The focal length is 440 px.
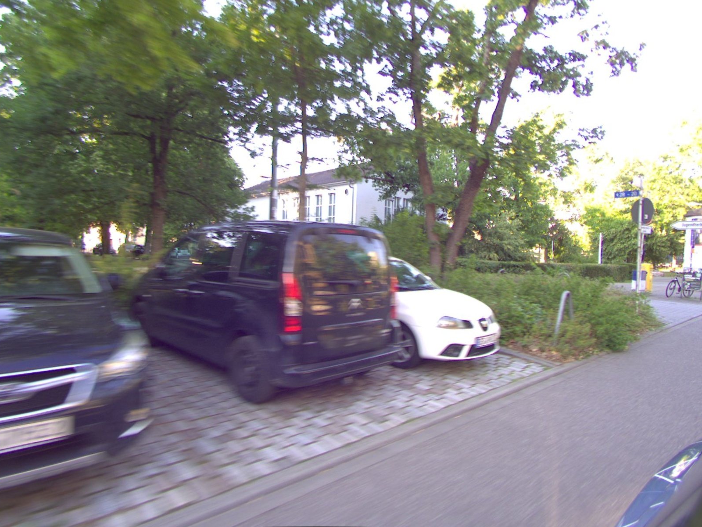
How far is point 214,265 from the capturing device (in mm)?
4652

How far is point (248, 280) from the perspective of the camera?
4.24 m

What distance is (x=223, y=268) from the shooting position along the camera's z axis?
4539 millimetres

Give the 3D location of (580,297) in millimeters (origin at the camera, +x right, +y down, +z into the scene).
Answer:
(4262, 602, 8503)

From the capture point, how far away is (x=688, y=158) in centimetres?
3522

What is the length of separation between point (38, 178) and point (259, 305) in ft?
38.6

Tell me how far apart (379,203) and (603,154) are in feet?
161

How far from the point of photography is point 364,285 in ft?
14.8

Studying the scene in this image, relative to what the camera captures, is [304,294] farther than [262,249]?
No

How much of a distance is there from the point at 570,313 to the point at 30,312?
8474mm

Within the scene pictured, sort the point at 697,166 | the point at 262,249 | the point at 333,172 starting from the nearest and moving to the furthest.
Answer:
the point at 262,249
the point at 333,172
the point at 697,166

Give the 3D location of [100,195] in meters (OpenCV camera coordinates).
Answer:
(-7.99, -2.09, 13.30)

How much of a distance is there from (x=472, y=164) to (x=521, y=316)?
4.40 metres

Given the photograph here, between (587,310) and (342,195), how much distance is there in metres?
28.9

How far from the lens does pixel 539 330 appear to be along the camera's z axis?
7.41 m

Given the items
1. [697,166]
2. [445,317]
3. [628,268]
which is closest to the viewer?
[445,317]

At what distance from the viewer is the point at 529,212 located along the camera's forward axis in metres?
36.9

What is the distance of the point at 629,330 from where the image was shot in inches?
360

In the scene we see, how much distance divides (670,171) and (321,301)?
134 feet

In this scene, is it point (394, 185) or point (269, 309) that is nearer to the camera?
point (269, 309)

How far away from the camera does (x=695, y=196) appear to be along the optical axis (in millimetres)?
37157

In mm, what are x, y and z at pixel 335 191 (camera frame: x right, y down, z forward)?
(-1395, -5881, 36787)

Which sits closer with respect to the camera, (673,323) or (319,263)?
(319,263)
